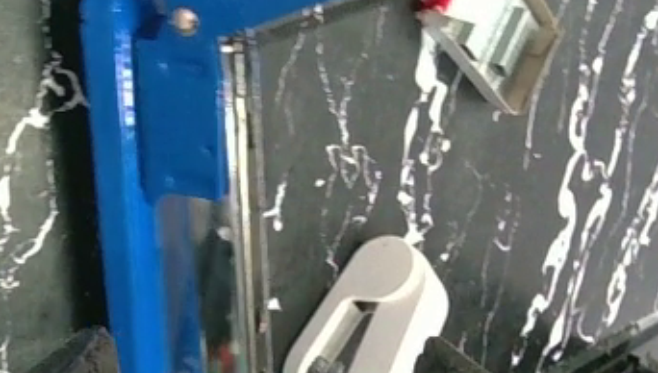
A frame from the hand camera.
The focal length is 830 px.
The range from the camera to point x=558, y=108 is 39.3 centimeters.
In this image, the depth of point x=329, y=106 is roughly 26.9 centimeters.
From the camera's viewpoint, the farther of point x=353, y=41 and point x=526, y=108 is point x=526, y=108.
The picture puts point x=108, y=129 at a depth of 19.1 centimeters.
